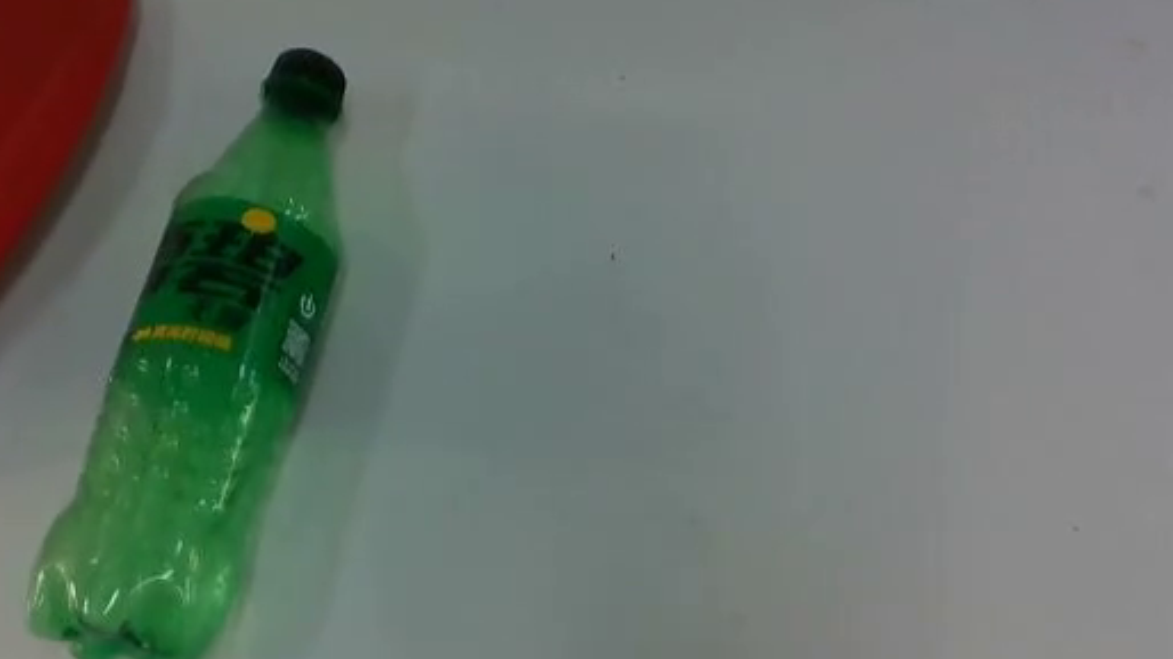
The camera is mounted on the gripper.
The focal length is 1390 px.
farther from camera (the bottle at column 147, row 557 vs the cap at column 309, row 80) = cap
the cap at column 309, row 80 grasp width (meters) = 0.028
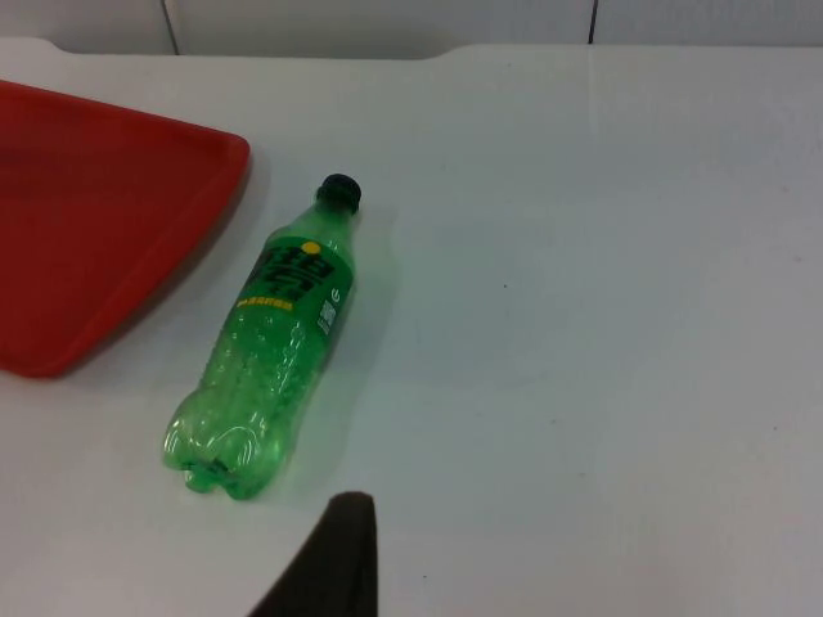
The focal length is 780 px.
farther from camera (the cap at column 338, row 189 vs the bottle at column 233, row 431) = cap
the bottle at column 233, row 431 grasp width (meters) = 0.061
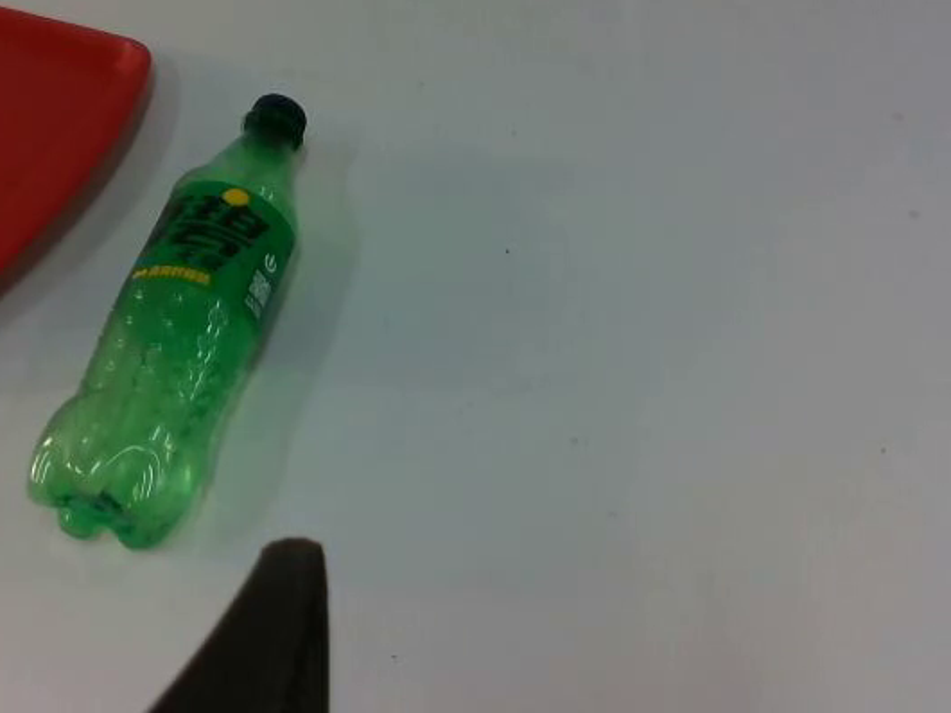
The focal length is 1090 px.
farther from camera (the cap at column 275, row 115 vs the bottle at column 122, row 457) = cap
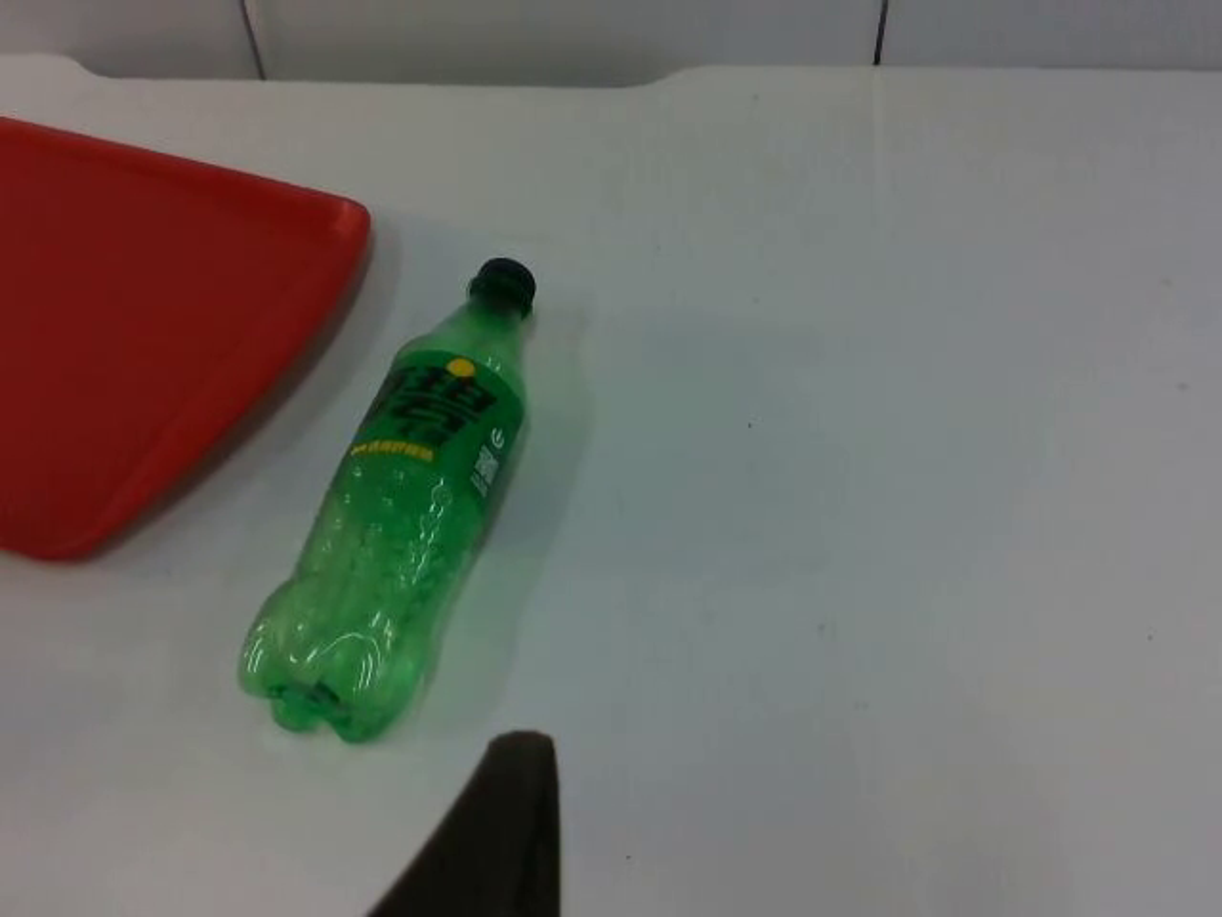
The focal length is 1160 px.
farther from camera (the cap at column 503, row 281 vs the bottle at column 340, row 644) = cap
